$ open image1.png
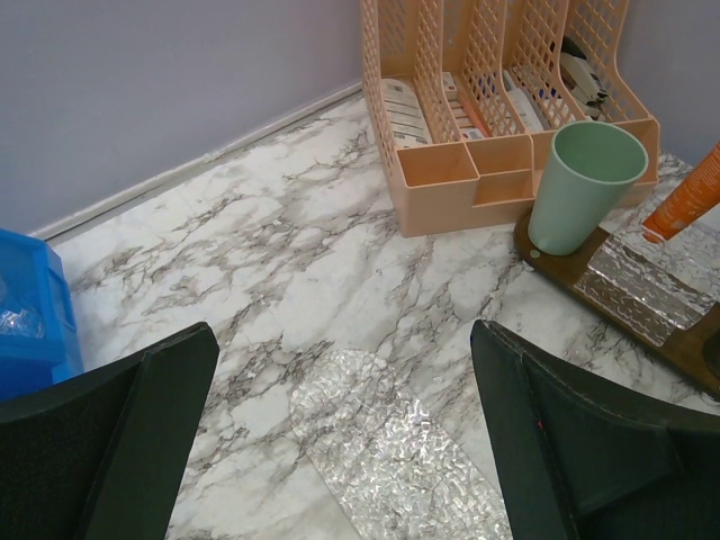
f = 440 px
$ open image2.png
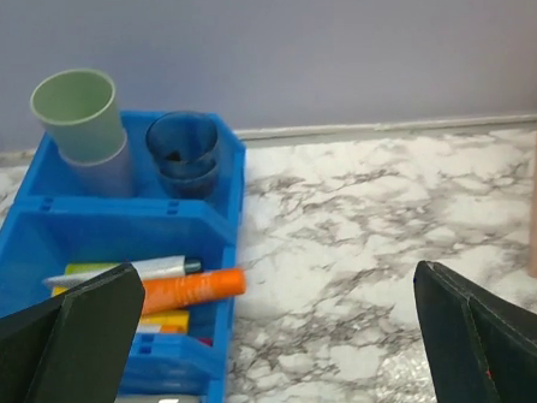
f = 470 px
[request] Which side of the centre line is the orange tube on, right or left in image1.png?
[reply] Right
